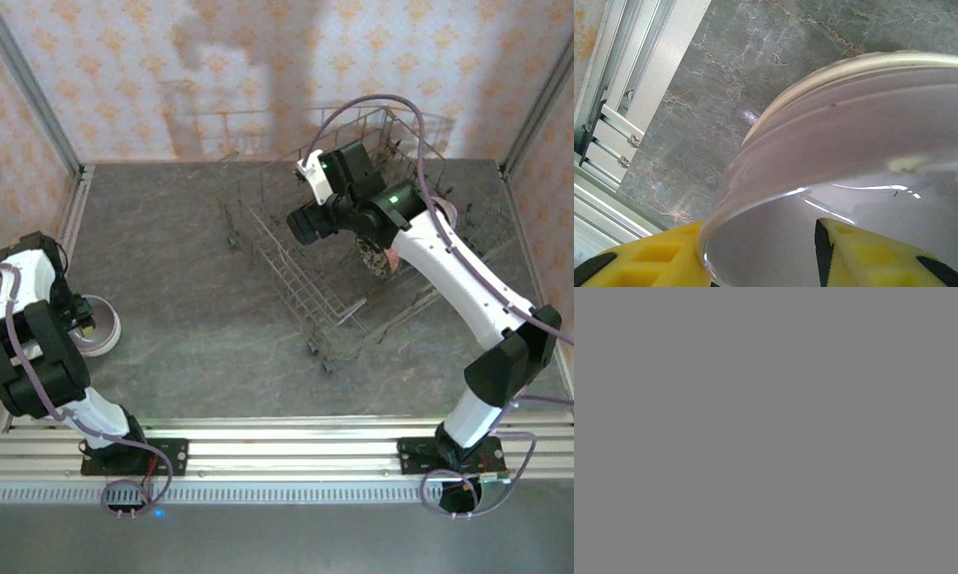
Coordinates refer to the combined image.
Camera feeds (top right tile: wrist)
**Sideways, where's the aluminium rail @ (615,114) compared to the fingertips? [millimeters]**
It comes to 126 millimeters to the left.

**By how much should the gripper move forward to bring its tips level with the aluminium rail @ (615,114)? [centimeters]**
That'd be 11.6 centimeters.

